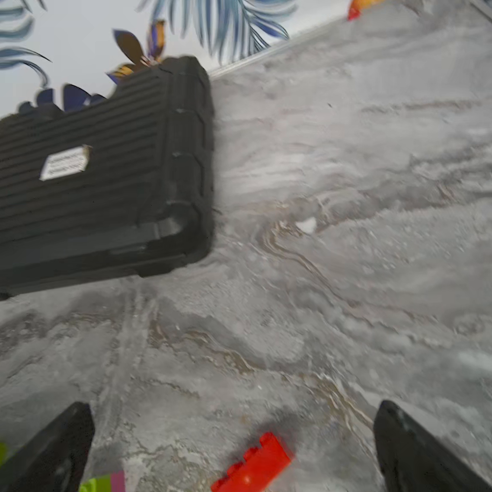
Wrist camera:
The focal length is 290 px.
### how far to strafe and how far to raise or lower to aim at the long red brick
Give it in millimetres.
Needs 9 millimeters right and 140 millimeters down to point at the long red brick.

### if the hand moves 28 millimeters straight ahead, does it still fall short of the long red brick
Reply YES or NO.
YES

